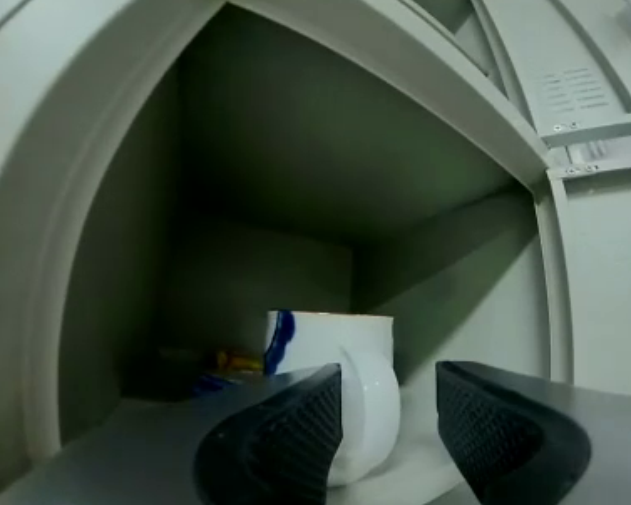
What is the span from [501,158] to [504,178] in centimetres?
7.5

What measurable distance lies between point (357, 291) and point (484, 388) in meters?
0.44

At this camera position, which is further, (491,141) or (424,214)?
(424,214)

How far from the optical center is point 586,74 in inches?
4.84

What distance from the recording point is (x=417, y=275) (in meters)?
0.34

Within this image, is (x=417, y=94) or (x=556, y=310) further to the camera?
(x=556, y=310)

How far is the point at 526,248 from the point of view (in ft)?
0.62

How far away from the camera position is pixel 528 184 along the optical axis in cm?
15.4

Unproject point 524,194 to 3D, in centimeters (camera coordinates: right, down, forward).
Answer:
(21.1, -6.0, 19.7)

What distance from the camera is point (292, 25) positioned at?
0.286ft

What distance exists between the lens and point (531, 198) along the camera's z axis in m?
0.19

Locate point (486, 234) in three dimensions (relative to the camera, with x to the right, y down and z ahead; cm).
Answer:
(18.9, -1.9, 24.0)

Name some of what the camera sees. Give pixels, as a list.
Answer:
- white cup [335,348]
- locker shelf [424,460]

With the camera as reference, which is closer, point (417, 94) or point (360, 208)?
point (417, 94)

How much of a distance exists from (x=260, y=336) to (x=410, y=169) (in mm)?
347

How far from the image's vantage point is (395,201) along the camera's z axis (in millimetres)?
286

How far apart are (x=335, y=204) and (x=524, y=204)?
224 millimetres

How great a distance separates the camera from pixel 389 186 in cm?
25.1
